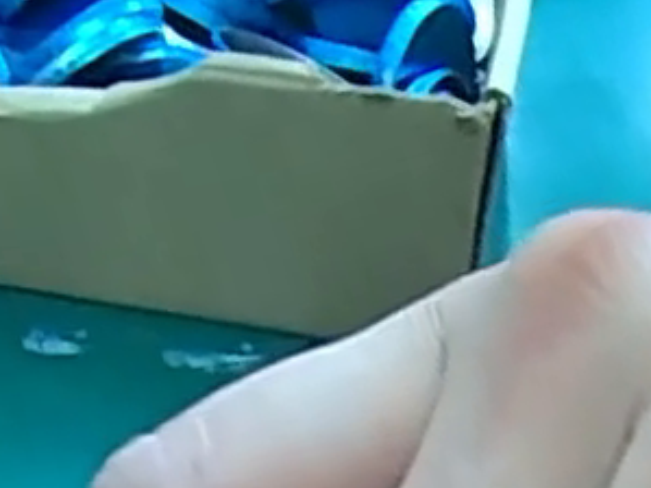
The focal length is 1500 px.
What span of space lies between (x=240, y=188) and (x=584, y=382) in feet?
0.755

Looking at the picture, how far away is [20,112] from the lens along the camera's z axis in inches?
13.49

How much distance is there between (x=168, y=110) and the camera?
33.7 centimetres

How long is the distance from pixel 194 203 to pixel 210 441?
0.730 ft

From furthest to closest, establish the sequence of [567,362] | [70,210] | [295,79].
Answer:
1. [70,210]
2. [295,79]
3. [567,362]

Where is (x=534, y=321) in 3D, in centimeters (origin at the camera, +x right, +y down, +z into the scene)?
(1.9, 0.7, 13.7)

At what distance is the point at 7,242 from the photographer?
0.371 meters

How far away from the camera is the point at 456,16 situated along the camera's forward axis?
15.76 inches

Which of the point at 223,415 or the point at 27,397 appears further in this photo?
the point at 27,397

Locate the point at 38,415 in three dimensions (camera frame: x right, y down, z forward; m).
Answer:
(-0.063, 0.038, 0.328)

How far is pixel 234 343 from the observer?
0.357m

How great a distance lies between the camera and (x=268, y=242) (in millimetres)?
371

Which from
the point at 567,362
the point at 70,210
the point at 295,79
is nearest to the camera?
the point at 567,362

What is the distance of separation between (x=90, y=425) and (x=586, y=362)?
0.679 ft

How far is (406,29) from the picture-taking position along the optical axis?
1.255 feet

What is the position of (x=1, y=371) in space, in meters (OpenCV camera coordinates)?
(-0.074, 0.029, 0.342)

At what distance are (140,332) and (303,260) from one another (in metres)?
0.045

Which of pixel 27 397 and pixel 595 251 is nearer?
pixel 595 251

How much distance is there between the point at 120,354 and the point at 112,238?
0.111ft

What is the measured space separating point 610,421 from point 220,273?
0.253 meters

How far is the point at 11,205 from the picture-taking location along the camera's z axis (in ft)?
1.190

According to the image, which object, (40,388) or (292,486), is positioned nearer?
(292,486)

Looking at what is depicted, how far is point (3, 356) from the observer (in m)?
0.347
